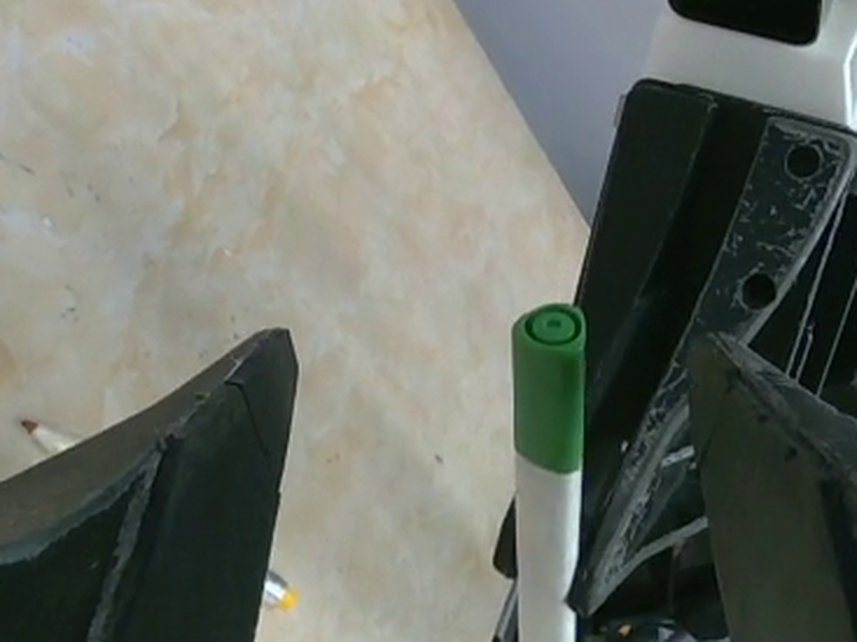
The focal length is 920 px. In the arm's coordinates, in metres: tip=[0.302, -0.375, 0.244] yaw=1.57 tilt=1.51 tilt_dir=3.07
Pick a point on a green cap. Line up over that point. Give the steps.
Green cap: pixel (552, 332)
Going straight down, the gripper lands at: (494, 356)
Gap right in the picture ≈ 0.003 m
Gap up in the picture ≈ 0.002 m
Picture right, in the arm's axes = (cos(yaw), sin(yaw)) = (cos(1.57), sin(1.57)) = (0.001, 1.000)
Picture up, in the arm's axes = (-sin(yaw), cos(yaw)) = (-1.000, 0.001)
Move = gap right × picture right + gap up × picture up = 0.003 × (0.001, 1.000) + 0.002 × (-1.000, 0.001) = (-0.002, 0.003) m
New position = tip + move = (0.302, -0.375) + (-0.002, 0.003) = (0.300, -0.372) m
Distance to move = √((-0.002)² + 0.003²) = 0.004 m
Lined up before moving (within 0.02 m)? 0.004 < 0.02, so yes
